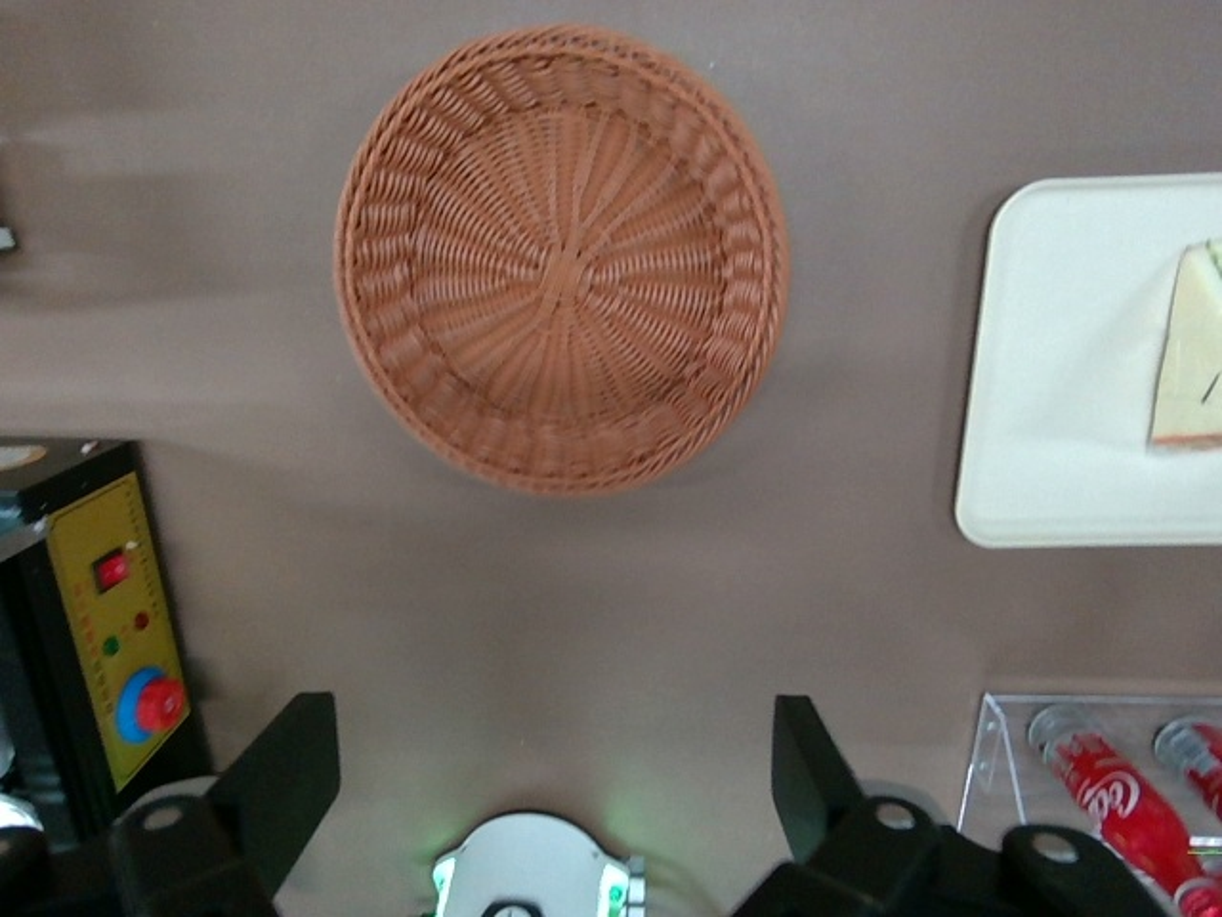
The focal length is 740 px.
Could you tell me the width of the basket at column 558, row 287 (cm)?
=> 29 cm
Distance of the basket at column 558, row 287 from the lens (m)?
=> 0.51 m
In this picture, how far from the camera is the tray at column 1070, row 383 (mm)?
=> 535 mm
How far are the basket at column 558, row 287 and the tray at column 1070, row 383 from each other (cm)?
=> 38 cm
